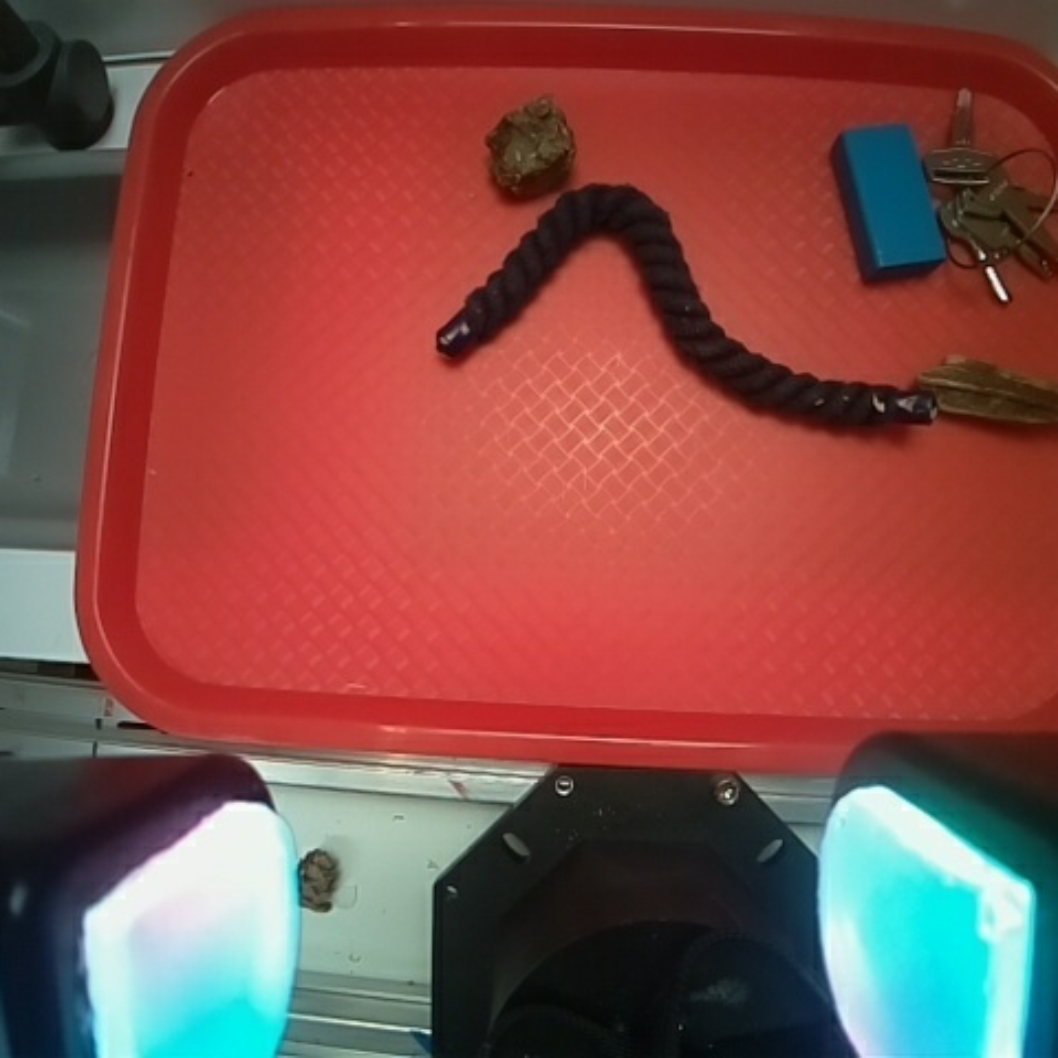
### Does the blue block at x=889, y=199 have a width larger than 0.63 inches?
yes

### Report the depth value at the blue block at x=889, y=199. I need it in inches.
11.0 inches

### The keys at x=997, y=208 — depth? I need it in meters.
0.285 meters

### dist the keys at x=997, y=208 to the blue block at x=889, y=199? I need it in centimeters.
5.1 centimeters

